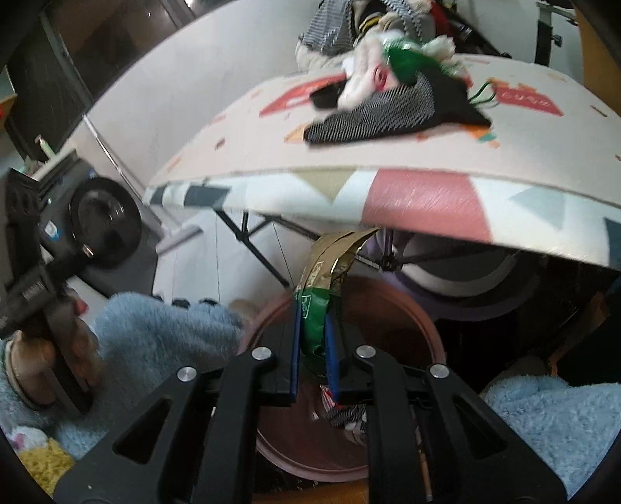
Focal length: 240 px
Taking the spot at pixel (355,199) as the closer one, how much farther is the spot at pixel (349,105)?
[a] 3 cm
[b] 13 cm
[c] 6 cm
[d] 27 cm
[c] 6 cm
Which is nearer to the camera, would you say: the spot at pixel (407,158) or the spot at pixel (144,324)?
[a] the spot at pixel (144,324)
[b] the spot at pixel (407,158)
[b] the spot at pixel (407,158)
Estimate the distance from the camera to the spot at pixel (362,362).
[a] 29 cm
[b] 7 cm
[c] 15 cm
[d] 4 cm
[b] 7 cm
Report the depth value at the spot at pixel (406,317).
[a] 11 cm
[b] 17 cm
[c] 26 cm
[d] 7 cm
[c] 26 cm
Please report the distance between the lens and the spot at pixel (444,95).
[a] 15 cm
[b] 29 cm
[c] 8 cm
[d] 55 cm
[a] 15 cm
